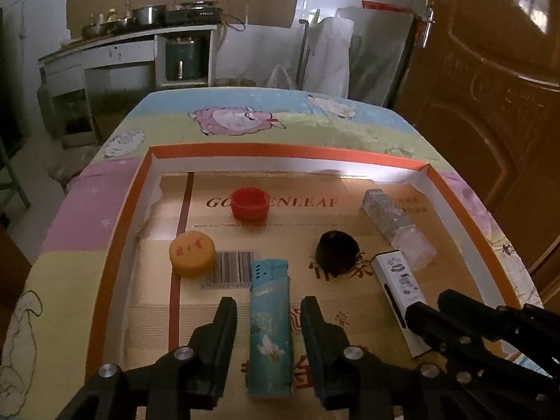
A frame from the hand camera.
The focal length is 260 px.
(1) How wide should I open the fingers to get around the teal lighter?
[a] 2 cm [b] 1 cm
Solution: a
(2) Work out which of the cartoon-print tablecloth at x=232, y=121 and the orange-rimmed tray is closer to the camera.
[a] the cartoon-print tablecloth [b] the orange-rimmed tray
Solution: b
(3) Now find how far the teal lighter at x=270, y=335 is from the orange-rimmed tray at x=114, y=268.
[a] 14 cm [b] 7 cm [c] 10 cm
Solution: c
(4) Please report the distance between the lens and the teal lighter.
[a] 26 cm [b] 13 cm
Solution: b
